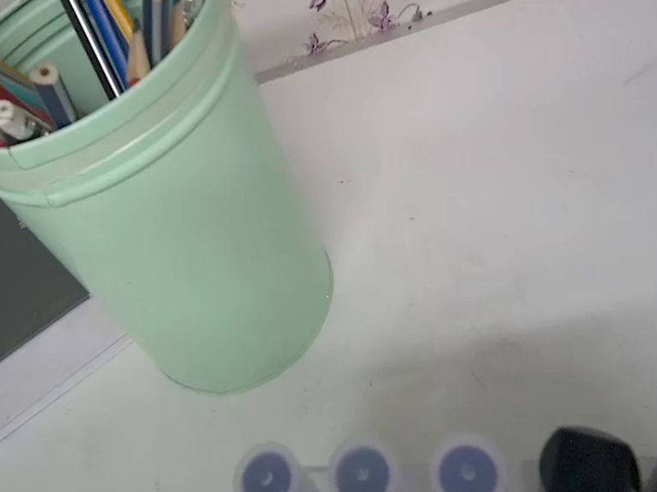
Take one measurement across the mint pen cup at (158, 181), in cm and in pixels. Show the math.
Physical size ≈ 9.1 cm
Edges: (32, 230), (274, 137)
Size in pixels = √((274 - 32)² + (230 - 137)²) = 259 px
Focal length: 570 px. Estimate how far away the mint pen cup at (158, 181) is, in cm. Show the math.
Distance = focal length · physical size / size in pixels = 570 · 9.1 / 259 = 20.0 cm
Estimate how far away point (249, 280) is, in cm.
23.1
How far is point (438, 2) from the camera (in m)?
0.446
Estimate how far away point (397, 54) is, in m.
0.401
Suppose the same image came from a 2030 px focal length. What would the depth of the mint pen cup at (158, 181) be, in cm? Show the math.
Distance = focal length · physical size / size in pixels = 2030 · 9.1 / 259 = 71.3 cm
